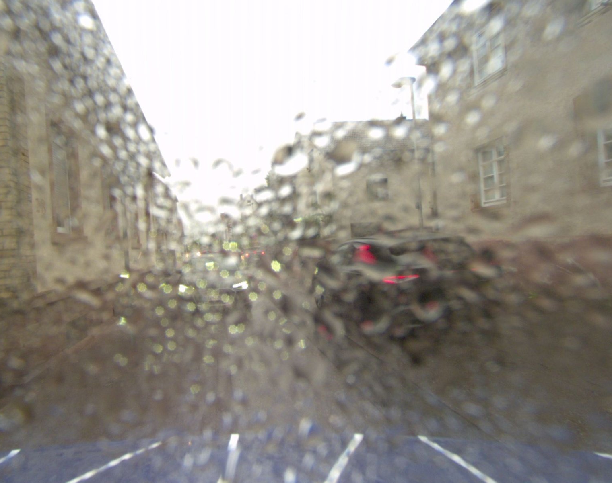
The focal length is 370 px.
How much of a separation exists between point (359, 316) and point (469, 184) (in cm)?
585

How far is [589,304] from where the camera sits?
7.44 m

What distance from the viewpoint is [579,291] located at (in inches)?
299

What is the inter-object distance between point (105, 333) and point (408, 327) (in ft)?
18.7

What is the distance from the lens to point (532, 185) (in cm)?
853

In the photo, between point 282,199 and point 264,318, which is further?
point 282,199

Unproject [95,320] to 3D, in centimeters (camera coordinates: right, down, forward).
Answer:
(-408, 152, 634)

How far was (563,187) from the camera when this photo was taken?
784 centimetres

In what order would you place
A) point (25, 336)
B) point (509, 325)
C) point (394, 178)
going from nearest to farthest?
1. point (25, 336)
2. point (509, 325)
3. point (394, 178)

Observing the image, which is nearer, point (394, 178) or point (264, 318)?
point (264, 318)

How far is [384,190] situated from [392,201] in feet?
2.84

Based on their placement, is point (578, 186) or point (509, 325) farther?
point (578, 186)

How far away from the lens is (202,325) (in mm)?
7844

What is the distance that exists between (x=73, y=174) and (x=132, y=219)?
538 cm

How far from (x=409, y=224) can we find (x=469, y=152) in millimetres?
13313

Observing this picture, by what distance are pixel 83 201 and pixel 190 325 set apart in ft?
11.2

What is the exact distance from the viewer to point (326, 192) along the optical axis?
23.2 meters

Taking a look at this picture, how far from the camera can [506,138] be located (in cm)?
910

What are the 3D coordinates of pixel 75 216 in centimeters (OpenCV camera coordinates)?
(-408, -44, 578)

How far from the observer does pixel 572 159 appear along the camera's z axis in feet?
25.0

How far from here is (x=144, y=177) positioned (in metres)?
13.2

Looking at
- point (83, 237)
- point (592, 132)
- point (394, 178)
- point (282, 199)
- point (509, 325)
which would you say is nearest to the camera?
point (509, 325)

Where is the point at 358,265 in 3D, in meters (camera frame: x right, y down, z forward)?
(0.79, 0.41, 6.44)
